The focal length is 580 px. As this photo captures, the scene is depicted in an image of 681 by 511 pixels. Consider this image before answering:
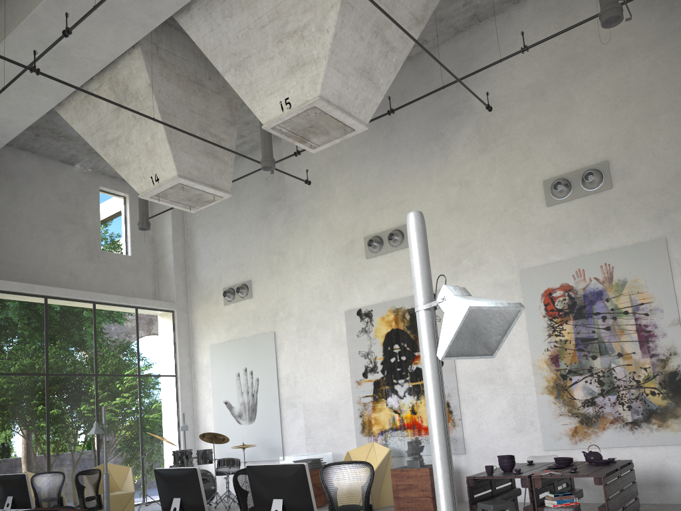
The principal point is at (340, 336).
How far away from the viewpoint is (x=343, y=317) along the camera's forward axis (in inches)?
480

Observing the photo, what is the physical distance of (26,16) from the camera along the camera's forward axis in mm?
8559

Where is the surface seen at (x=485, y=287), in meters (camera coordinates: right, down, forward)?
(2.56, -0.88, 10.34)

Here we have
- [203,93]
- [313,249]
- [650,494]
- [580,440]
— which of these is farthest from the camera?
[313,249]

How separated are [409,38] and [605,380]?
5933 millimetres

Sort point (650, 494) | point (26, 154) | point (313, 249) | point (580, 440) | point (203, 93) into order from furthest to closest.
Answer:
point (26, 154)
point (313, 249)
point (203, 93)
point (580, 440)
point (650, 494)

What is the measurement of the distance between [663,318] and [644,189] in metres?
1.99

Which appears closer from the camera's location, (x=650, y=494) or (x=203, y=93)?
(x=650, y=494)

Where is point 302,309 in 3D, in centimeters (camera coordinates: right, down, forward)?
(-85, -60, 1291)

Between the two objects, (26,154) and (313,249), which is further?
(26,154)

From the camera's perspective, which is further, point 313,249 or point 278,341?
point 278,341

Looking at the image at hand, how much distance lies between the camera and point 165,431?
34518 mm

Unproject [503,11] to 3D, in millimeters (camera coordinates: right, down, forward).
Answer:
(2920, -5812, 10446)

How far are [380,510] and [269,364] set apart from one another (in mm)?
5096

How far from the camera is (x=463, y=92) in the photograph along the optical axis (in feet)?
35.6

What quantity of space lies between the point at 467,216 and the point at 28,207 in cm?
1013

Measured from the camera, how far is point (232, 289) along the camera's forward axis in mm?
14911

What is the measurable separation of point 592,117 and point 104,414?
9.09 m

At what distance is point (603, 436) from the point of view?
354 inches

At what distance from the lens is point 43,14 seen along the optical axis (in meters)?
8.51

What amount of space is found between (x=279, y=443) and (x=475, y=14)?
31.6ft

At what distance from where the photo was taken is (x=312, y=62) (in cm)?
788

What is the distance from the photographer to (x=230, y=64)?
8633mm
